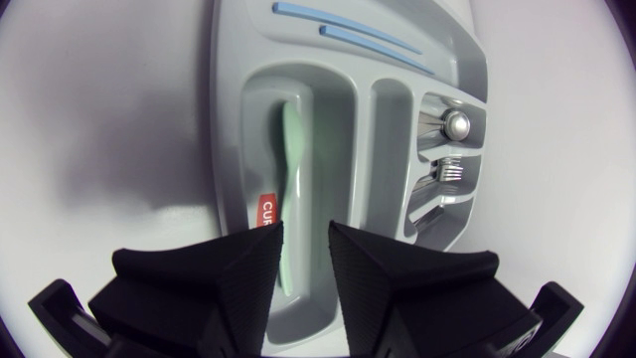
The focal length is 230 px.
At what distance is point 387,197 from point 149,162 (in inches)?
6.09

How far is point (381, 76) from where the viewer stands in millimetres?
112

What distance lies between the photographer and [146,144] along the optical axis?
9.0 cm

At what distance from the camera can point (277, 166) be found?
13.1 cm

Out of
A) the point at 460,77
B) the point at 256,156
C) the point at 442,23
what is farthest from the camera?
the point at 460,77

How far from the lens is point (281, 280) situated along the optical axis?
0.153 m

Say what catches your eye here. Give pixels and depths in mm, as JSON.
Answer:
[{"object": "drawer organizer", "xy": [227, 119], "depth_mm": 82}, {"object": "pale green utensil", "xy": [290, 149], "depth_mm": 123}]

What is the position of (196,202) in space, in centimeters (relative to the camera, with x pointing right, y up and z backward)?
(-6.2, -1.9, -11.2)

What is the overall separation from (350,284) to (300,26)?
13.9 centimetres

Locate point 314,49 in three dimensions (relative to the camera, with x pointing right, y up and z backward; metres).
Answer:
(0.002, 0.053, -0.090)

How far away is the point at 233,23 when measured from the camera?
0.236ft

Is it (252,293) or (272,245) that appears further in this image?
(272,245)

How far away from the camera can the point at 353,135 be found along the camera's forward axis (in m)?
0.114

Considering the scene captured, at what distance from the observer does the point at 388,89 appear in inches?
5.32

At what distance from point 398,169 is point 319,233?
70 millimetres

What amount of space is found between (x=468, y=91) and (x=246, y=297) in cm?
36.0

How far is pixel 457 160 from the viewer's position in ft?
0.918

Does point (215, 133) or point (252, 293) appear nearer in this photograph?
point (252, 293)
